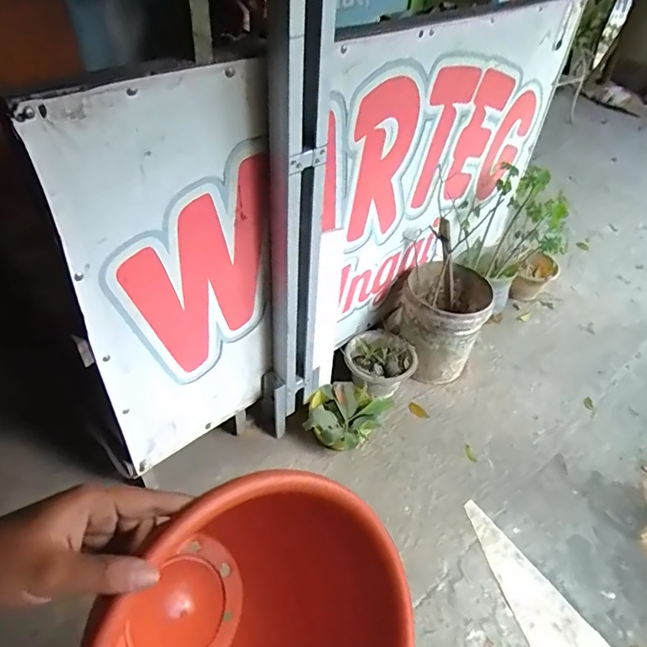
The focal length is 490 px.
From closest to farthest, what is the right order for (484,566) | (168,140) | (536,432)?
1. (168,140)
2. (484,566)
3. (536,432)

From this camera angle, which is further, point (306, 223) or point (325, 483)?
point (306, 223)

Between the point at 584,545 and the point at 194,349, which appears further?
the point at 584,545

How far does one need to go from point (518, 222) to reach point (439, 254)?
0.43 m

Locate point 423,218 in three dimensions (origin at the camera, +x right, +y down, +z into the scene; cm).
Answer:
(33.2, -34.8, 164.5)

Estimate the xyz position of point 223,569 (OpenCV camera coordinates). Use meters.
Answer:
(-0.114, 0.279, 0.549)

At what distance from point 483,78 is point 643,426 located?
1298mm

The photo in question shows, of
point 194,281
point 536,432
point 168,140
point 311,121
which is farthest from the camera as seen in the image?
point 536,432

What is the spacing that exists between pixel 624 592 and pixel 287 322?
117.3 cm

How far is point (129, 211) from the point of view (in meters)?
0.89

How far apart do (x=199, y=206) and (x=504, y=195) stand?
129.1cm

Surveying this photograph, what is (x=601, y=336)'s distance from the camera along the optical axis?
6.838 feet

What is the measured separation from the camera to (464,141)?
1603 millimetres

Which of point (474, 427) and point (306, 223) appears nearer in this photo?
point (306, 223)

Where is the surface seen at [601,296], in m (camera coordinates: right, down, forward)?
(1.274, -0.124, 2.284)

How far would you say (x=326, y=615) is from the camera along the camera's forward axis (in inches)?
25.54

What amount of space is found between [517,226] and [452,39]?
819mm

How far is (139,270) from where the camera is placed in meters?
0.99

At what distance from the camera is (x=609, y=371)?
6.354 ft

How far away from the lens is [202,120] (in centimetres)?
90.1

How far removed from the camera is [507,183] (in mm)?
1847

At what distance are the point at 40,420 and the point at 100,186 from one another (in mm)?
906

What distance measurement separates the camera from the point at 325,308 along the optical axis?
1530 mm
